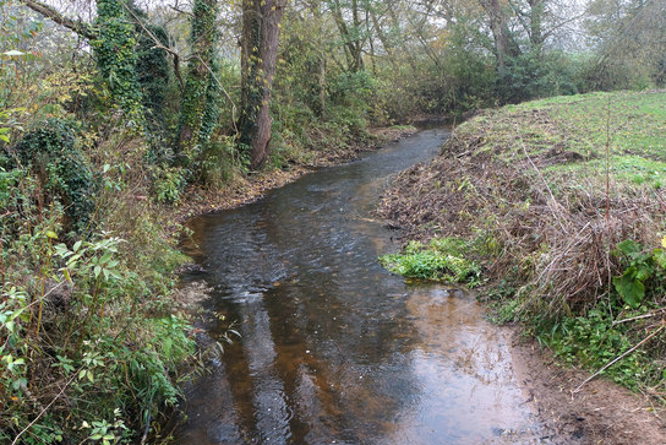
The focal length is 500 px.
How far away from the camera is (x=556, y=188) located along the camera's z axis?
7390mm

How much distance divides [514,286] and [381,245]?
302cm

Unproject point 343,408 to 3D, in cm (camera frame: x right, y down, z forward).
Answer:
(10, 171, 458)

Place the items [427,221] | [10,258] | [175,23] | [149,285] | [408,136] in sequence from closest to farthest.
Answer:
[10,258], [149,285], [427,221], [175,23], [408,136]

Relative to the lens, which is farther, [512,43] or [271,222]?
[512,43]

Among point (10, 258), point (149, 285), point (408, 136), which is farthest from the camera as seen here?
point (408, 136)

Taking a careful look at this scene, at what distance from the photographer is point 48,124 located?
18.8 feet

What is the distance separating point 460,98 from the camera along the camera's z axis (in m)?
28.5

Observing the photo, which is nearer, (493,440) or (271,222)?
(493,440)

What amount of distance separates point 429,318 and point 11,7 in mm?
5953

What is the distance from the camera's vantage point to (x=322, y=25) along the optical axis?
19273mm

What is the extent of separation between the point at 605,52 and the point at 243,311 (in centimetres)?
2416

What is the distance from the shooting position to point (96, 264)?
3129 millimetres

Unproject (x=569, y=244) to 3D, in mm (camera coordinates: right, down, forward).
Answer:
(2529, 237, 5361)

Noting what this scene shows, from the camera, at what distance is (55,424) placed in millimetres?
3445

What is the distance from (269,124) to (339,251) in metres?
7.74

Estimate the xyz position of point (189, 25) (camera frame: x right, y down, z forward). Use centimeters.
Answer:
(-381, -521, 1333)

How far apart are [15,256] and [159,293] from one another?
7.62 ft

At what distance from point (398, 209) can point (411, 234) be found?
1567 millimetres

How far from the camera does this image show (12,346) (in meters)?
3.08

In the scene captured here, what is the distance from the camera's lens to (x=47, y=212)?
4953mm

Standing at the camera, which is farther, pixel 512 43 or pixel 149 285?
pixel 512 43

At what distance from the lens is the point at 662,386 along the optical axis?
13.4 ft
